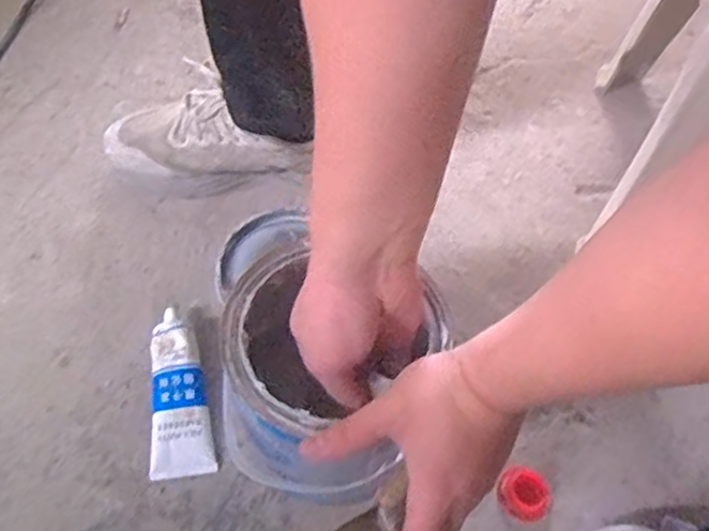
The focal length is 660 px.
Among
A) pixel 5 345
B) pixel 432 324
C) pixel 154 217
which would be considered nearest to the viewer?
pixel 432 324

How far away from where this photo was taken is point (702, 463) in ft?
1.846

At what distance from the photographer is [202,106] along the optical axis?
651 mm

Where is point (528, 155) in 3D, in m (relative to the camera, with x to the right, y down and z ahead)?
(0.196, -0.123, 0.743)

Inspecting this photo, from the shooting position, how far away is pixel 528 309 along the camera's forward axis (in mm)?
337

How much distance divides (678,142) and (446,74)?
272 mm

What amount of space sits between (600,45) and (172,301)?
0.623 m

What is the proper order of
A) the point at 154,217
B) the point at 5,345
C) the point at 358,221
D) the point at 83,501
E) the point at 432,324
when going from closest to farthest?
the point at 358,221 < the point at 432,324 < the point at 83,501 < the point at 5,345 < the point at 154,217

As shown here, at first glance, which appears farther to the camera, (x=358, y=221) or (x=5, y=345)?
(x=5, y=345)

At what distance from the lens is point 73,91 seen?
0.798m

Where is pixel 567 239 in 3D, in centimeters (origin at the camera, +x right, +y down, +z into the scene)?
(21.9, -2.7, 68.1)

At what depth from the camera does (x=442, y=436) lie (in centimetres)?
38.4

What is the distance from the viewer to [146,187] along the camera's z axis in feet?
2.305

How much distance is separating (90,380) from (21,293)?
0.414 ft

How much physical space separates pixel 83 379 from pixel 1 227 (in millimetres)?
210

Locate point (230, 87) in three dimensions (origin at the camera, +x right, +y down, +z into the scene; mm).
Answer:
(-104, -150, 557)

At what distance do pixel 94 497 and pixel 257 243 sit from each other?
0.894 feet

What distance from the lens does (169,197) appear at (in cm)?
69.9

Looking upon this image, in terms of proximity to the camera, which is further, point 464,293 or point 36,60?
point 36,60

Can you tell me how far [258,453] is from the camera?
1.679 feet

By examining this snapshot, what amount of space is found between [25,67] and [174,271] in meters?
0.378

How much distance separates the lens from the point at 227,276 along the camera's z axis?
0.646m
